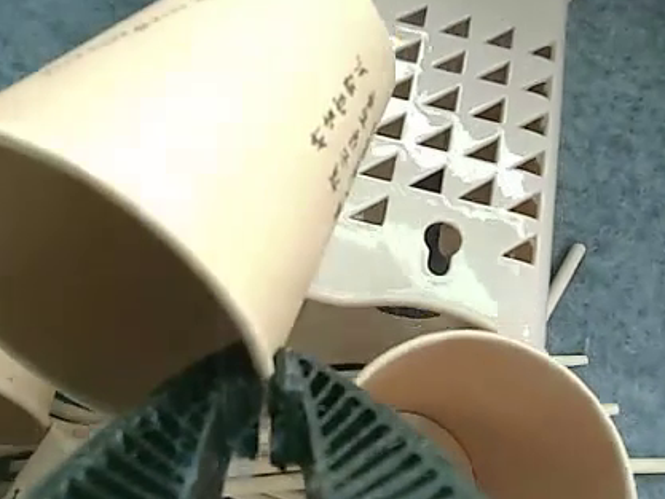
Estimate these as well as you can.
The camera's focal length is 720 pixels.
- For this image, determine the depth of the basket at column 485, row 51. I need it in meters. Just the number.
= 0.25
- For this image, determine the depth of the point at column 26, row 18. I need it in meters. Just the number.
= 0.31
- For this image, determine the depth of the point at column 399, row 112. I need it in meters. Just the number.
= 0.23
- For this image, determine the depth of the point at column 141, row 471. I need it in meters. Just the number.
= 0.09
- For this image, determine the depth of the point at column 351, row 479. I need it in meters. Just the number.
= 0.09
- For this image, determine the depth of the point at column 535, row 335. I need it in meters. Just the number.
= 0.21
